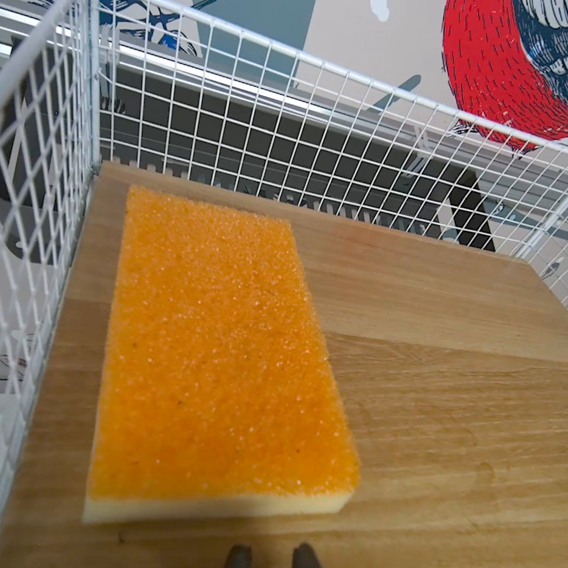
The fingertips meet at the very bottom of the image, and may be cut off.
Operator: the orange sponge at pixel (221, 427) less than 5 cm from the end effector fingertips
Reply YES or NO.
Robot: YES
